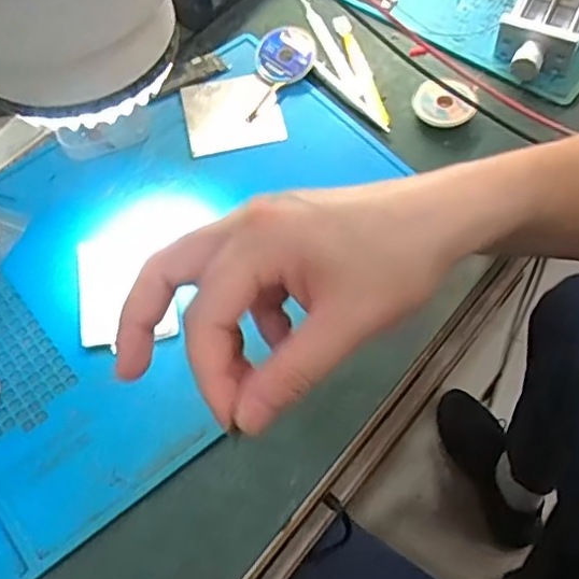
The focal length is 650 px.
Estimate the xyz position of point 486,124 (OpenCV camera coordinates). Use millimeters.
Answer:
(134, -112, 437)

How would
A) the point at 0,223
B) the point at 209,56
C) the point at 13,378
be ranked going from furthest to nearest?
the point at 209,56, the point at 0,223, the point at 13,378

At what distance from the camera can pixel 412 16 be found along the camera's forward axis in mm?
500

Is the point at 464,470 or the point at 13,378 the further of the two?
the point at 464,470

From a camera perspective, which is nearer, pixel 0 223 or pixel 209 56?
pixel 0 223

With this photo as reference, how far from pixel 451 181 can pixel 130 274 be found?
222 millimetres

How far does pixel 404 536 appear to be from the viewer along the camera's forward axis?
39.52 inches

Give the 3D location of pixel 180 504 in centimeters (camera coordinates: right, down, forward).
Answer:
(-5.6, 11.2, 34.1)

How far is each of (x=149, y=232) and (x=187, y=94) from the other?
124 millimetres

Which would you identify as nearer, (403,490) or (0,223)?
(0,223)

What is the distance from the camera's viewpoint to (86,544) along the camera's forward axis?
1.108 feet

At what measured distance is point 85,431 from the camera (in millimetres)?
370

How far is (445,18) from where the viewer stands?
51.0 centimetres

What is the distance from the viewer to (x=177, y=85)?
1.610 feet

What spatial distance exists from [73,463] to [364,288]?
0.208 m

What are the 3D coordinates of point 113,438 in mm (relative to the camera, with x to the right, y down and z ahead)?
(-97, 83, 366)

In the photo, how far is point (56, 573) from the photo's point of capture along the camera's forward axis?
33.3 centimetres

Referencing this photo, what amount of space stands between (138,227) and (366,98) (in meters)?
0.188

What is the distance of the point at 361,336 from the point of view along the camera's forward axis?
0.826 feet

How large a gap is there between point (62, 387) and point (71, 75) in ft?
0.652

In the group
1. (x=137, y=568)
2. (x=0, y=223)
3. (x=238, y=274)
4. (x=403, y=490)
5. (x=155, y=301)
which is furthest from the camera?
(x=403, y=490)

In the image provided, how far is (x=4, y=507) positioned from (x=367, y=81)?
365mm

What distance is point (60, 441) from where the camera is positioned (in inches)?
14.54
